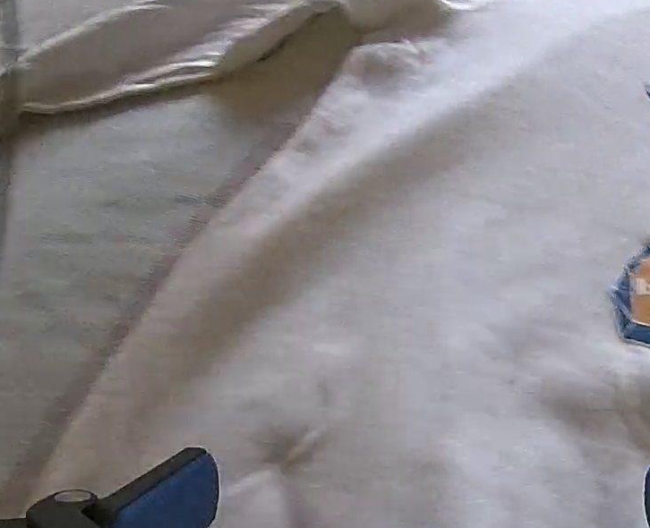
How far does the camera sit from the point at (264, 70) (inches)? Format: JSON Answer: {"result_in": 12.7}
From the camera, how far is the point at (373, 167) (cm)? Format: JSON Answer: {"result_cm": 24.8}
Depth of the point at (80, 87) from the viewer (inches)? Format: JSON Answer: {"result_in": 13.6}
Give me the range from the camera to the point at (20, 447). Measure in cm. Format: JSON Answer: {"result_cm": 20.5}
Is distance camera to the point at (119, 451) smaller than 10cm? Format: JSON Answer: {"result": false}
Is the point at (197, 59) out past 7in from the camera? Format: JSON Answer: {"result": true}
